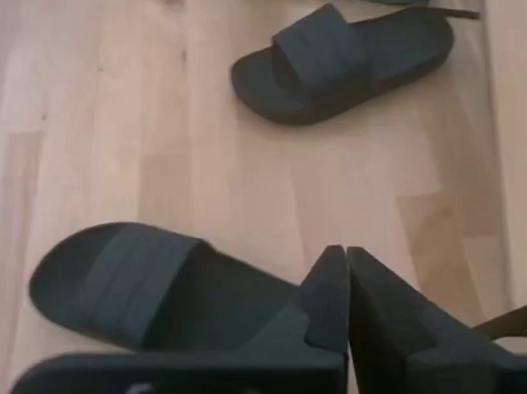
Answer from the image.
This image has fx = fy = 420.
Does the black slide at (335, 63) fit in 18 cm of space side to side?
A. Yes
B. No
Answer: A
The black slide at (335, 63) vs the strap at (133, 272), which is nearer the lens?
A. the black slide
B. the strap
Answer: B
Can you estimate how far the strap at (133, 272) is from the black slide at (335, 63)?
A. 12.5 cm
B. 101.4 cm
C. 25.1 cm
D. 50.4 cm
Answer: C
